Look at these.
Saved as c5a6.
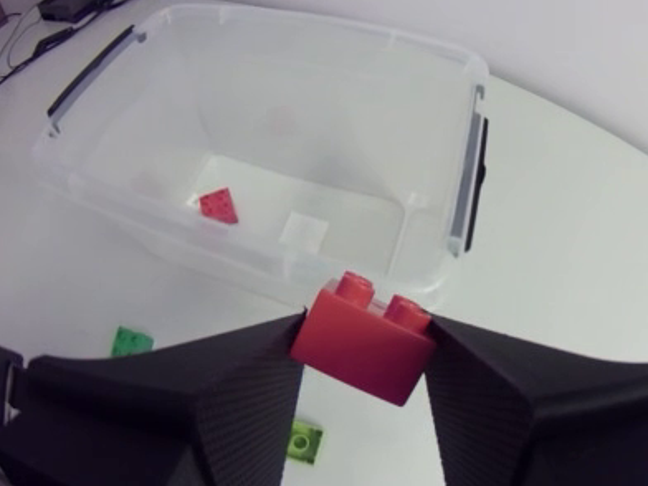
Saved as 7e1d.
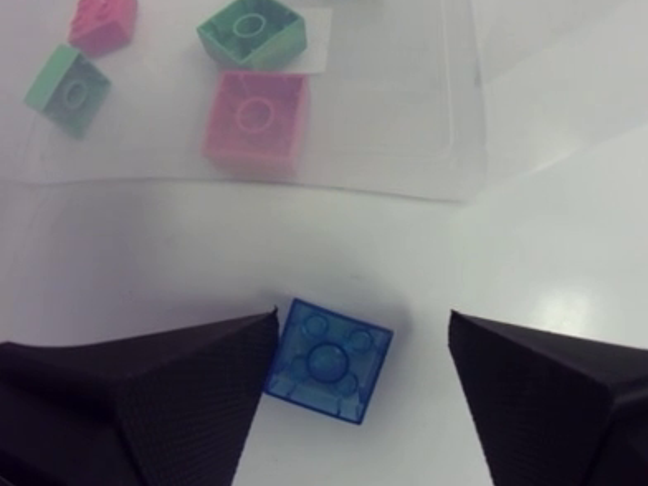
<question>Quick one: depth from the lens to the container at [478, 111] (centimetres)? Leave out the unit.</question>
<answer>13.9</answer>
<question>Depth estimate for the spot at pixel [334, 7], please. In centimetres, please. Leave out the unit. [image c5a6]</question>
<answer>51.9</answer>
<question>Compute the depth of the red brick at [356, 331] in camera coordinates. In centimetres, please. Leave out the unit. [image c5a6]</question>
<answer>9.2</answer>
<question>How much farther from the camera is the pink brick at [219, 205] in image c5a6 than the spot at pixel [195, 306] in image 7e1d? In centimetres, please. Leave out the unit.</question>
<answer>22.7</answer>
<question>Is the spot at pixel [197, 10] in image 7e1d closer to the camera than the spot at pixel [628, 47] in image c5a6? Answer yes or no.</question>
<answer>Yes.</answer>
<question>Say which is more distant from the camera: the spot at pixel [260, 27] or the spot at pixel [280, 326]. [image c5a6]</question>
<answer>spot at pixel [260, 27]</answer>
